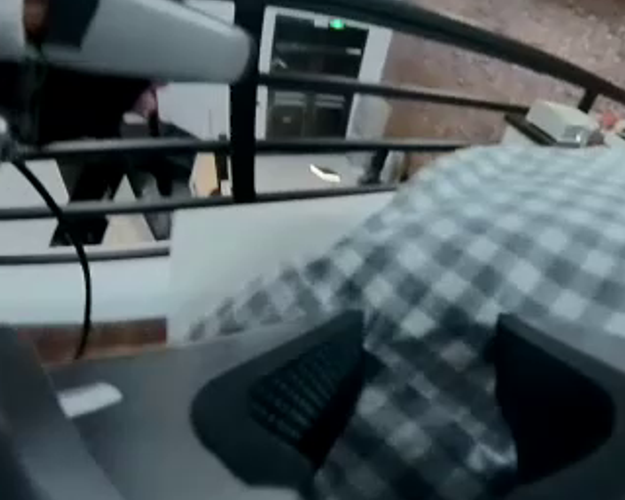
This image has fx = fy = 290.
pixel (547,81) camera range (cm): 211.9
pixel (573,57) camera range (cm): 173.1
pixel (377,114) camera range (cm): 581.8
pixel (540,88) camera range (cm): 225.0
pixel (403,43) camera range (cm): 481.4
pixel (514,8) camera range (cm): 222.1
